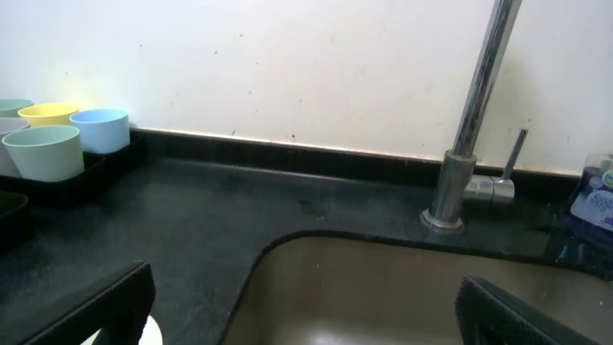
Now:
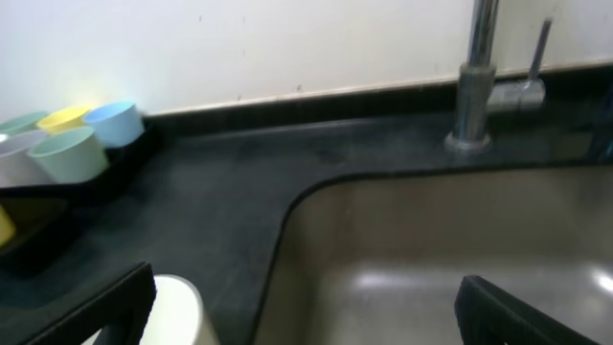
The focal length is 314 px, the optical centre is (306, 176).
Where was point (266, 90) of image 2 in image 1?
[261, 131]
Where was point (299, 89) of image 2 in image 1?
[293, 138]
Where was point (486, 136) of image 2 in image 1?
[459, 219]
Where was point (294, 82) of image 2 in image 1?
[289, 131]
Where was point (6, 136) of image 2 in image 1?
out of view
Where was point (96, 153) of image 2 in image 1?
[74, 156]
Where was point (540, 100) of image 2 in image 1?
[511, 196]
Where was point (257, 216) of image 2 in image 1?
[228, 254]
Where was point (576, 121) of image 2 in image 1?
[538, 221]
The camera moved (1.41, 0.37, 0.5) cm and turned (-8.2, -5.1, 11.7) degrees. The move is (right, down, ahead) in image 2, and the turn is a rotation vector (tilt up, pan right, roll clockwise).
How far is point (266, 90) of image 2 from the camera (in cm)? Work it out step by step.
Same point in image 1: (261, 131)
Lens distortion: small
Without the rotation = (261, 131) rotated by (8.2, 5.1, -11.7) degrees = (275, 92)
Parallax in x = 275 - 266 = 9 px, too small to triangulate
Depth by eye ≈ 49.1 cm
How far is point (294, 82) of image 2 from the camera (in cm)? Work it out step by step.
Same point in image 1: (289, 131)
Lens distortion: small
Without the rotation = (289, 131) rotated by (8.2, 5.1, -11.7) degrees = (303, 86)
Parallax in x = 303 - 294 = 9 px, too small to triangulate
Depth by eye ≈ 47.9 cm
